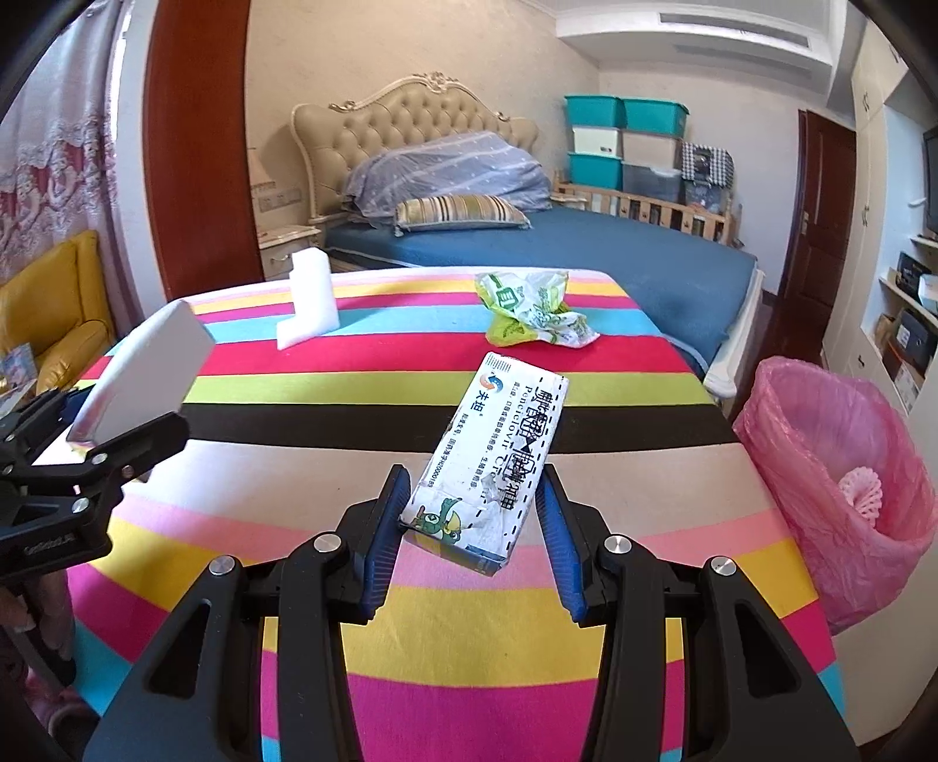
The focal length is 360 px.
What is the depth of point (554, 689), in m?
0.101
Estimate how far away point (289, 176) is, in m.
1.583
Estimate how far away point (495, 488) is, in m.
0.104
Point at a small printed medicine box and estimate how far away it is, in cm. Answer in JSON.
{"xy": [499, 458], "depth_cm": 10.9}
